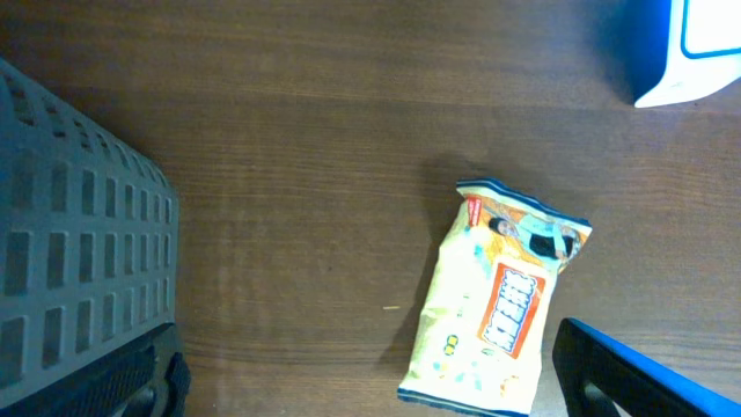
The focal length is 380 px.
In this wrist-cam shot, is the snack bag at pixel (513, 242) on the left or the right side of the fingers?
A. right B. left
A. right
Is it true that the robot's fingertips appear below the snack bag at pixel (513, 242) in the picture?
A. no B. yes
B. yes
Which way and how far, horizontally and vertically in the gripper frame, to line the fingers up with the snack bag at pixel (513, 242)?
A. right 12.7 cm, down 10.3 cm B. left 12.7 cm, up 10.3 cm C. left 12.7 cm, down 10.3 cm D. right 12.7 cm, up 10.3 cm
A. right 12.7 cm, down 10.3 cm
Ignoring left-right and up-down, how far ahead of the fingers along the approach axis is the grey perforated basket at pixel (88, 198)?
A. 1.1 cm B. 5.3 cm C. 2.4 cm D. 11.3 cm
D. 11.3 cm
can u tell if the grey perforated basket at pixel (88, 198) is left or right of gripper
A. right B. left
B. left
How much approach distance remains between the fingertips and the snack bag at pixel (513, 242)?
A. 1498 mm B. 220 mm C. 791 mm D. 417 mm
B. 220 mm
